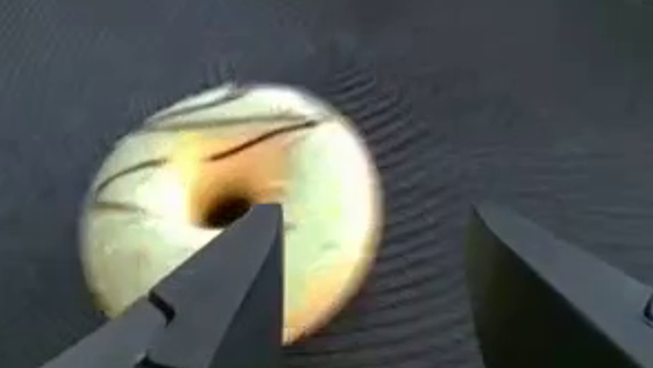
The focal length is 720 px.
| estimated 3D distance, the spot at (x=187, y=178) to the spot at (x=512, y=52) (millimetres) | 127 |
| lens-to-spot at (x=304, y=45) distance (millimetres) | 271 |
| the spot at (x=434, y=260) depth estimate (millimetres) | 209 |
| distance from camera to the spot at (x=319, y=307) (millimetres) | 190 |
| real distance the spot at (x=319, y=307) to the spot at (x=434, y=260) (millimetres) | 39 |
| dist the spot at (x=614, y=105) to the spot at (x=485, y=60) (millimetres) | 46 |
